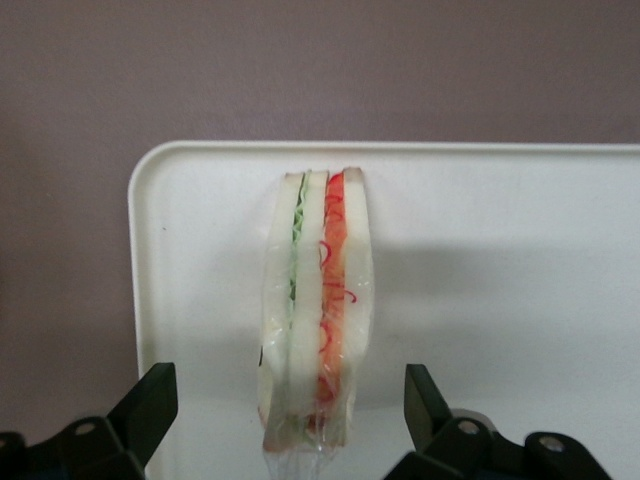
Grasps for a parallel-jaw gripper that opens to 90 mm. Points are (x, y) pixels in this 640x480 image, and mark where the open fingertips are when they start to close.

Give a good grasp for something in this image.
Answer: [[241, 308], [395, 301]]

